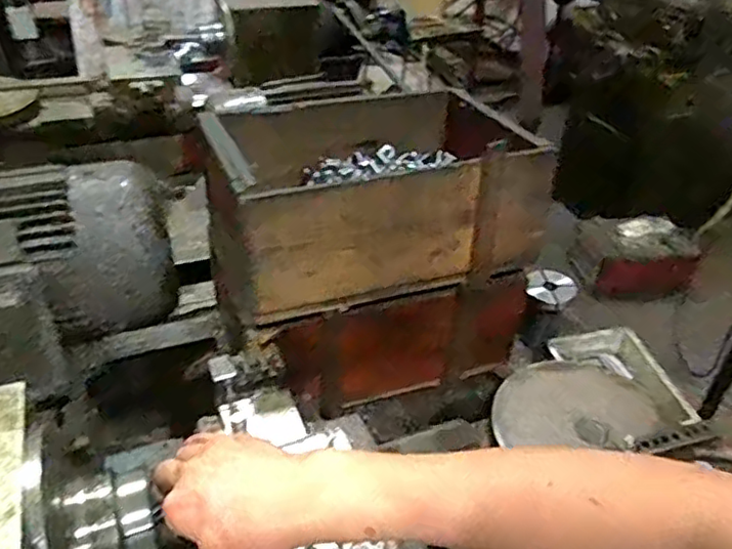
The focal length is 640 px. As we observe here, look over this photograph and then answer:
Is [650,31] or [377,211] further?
[650,31]

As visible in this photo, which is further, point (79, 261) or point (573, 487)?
point (79, 261)

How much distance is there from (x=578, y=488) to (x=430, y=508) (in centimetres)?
7.9

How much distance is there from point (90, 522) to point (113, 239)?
33.0cm

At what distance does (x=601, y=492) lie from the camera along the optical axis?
33.1cm

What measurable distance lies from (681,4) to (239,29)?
5.538ft

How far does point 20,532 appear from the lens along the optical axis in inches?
14.12

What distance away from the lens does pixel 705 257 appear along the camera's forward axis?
2.333m

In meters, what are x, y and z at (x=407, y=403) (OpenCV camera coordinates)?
(0.054, 0.166, 0.826)

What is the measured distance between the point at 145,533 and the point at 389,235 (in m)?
0.374

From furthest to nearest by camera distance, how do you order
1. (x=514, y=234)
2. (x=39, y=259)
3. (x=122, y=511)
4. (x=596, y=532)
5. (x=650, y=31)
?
(x=650, y=31) > (x=514, y=234) > (x=39, y=259) > (x=122, y=511) > (x=596, y=532)

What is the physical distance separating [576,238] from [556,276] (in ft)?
5.178

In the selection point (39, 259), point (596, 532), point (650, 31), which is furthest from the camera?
point (650, 31)

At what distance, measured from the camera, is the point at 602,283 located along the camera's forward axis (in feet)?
7.806

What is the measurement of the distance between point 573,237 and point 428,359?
1735 mm

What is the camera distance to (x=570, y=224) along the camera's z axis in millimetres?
2393

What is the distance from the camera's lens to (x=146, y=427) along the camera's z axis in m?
1.309

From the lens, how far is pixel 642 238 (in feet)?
7.571

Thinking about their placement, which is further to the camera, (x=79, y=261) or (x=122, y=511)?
(x=79, y=261)

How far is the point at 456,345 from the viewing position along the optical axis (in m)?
0.837

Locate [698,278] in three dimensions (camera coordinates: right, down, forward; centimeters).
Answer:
(116.2, 1.3, 224.0)

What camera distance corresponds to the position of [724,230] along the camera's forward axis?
2.582m

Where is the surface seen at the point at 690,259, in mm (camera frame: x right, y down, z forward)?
(1144, -52, 2261)
